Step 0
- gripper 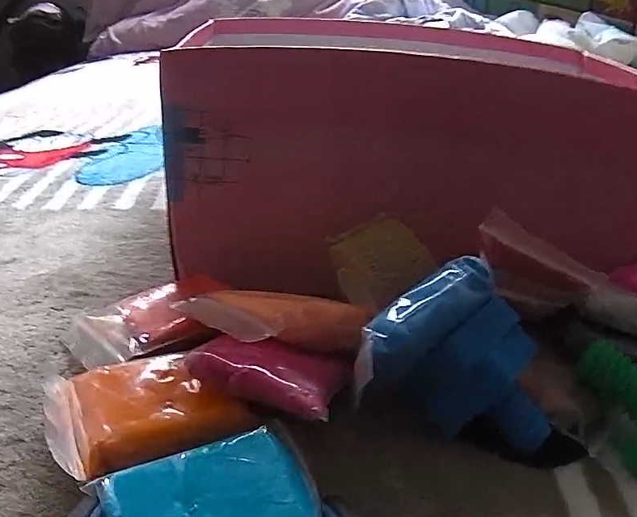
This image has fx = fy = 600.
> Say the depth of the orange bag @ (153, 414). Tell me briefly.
It's roughly 0.161 m from the lens.
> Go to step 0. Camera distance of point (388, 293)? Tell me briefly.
About 0.212 m.
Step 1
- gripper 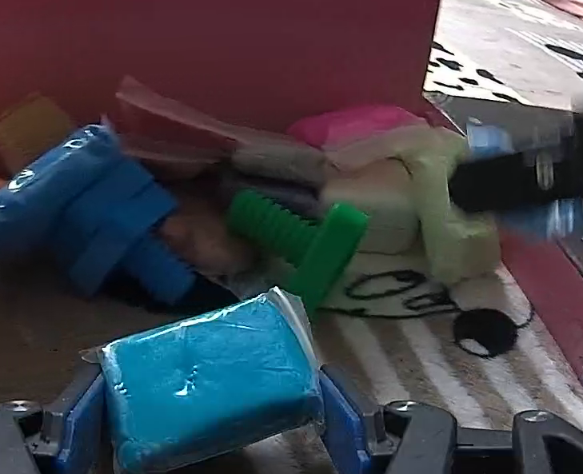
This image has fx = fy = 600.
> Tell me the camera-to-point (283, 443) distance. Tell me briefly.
It's 0.162 m away.
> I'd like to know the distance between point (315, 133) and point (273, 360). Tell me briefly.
It's about 0.136 m.
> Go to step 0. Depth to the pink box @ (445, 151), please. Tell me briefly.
Somewhere near 0.230 m.
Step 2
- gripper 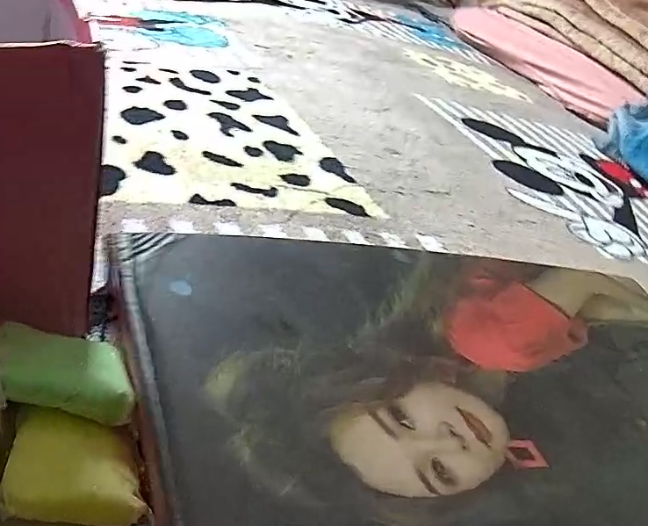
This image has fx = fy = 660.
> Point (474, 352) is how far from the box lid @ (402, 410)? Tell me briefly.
About 0.050 m.
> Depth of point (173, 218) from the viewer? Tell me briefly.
Maybe 0.310 m.
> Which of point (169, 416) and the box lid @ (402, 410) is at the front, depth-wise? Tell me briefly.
point (169, 416)
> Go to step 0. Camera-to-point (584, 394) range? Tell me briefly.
The camera is 0.196 m from point (584, 394).
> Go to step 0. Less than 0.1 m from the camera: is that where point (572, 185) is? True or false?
false
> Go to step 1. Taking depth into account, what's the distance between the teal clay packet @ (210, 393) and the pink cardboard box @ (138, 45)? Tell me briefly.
Around 0.160 m.
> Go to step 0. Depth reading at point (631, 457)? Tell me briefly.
Close to 0.175 m.
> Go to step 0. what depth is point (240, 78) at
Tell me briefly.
Its depth is about 0.219 m.
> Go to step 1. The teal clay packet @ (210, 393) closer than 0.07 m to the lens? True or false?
false
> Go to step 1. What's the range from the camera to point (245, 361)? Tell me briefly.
0.130 m.
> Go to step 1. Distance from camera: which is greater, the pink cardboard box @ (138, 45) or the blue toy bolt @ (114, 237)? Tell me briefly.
I'd go with the pink cardboard box.
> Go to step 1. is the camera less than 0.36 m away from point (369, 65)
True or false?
true
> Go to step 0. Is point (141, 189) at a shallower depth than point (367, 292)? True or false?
false
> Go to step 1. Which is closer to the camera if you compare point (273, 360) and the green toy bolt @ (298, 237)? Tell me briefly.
It's point (273, 360).
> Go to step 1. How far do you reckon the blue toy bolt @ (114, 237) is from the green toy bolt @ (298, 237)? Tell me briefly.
Approximately 0.062 m.
